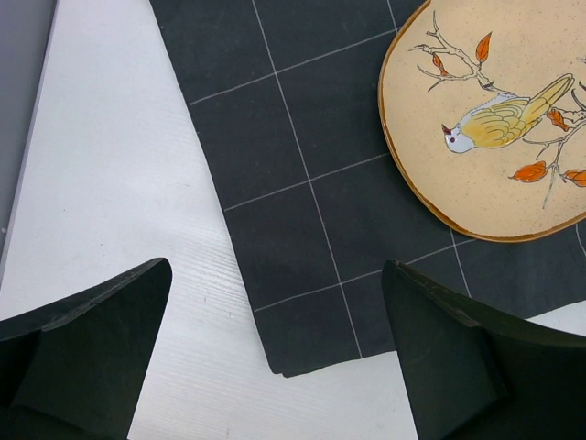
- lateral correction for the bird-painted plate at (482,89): Right.
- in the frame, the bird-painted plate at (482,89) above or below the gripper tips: Above.
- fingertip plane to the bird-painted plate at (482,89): 16.9cm.
